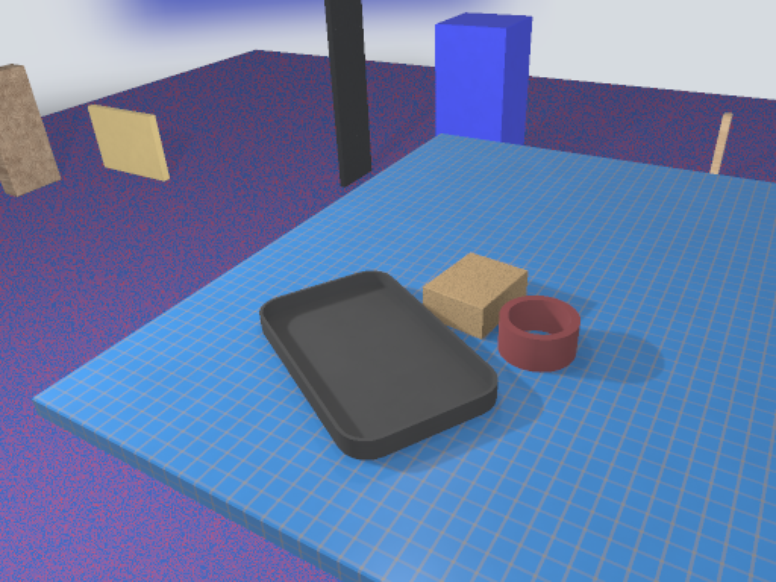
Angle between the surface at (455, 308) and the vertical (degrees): 1
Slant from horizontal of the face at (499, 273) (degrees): 0
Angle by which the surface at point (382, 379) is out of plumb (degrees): 90
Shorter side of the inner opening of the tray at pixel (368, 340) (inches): 7.4
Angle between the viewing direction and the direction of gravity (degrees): 58
